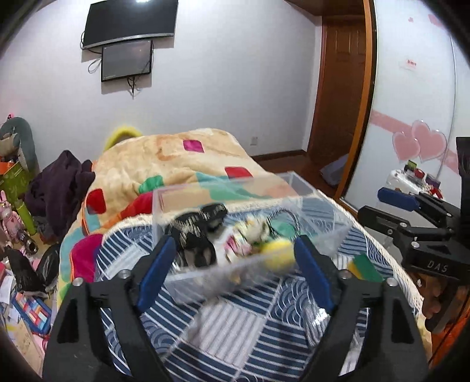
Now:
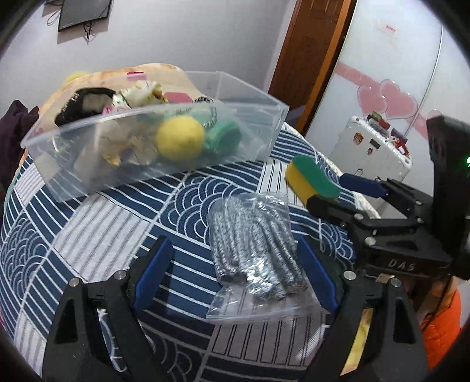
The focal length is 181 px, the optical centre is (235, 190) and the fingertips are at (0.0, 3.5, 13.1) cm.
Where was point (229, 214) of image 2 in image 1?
[315, 308]
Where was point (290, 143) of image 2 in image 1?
[352, 240]
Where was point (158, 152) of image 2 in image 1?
[267, 270]
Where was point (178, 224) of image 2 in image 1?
[282, 316]
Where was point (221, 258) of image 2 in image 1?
[312, 336]
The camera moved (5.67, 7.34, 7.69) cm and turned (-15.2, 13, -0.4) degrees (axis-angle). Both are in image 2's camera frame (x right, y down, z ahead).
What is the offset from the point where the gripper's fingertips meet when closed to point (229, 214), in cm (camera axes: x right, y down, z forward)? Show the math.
Same point in image 1: (315, 308)
Lens distortion: too large to triangulate
Depth ≈ 13.5 cm
Right of the camera = (x - centre x) · depth / focal length = (229 - 235) · 13.5 / 181 = -0.4 cm
Down from the camera = (y - centre y) · depth / focal length = (214 - 190) · 13.5 / 181 = 1.8 cm
Offset = (right, down, depth) - fingertips = (-0.4, 1.8, 13.5) - (0.0, 3.5, 13.1) = (-0.4, -1.7, 0.4) cm
Would closing now pinch that exact spot? maybe
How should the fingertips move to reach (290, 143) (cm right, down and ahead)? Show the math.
Same point in image 1: (352, 240)
Lens distortion: too large to triangulate
Depth ≈ 25.9 cm
Right of the camera ≈ 8.2 cm
Down from the camera ≈ -7.0 cm
Offset = (right, down, depth) - fingertips = (8.2, -7.0, 25.9) - (0.0, 3.5, 13.1) = (8.2, -10.5, 12.8) cm
Would closing now pinch that exact spot? no
